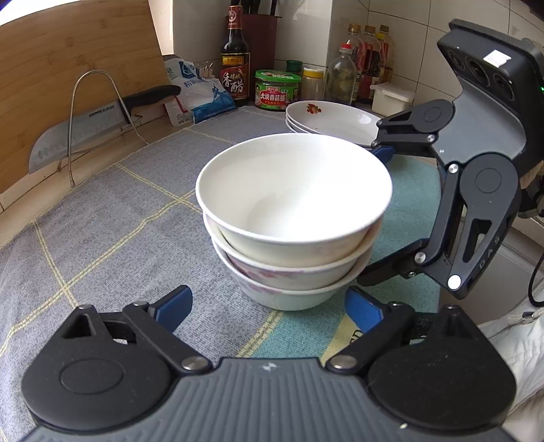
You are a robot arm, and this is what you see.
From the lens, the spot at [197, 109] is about 43.1 cm away.
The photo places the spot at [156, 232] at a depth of 22.1 cm.
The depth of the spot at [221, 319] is 16.6 cm.
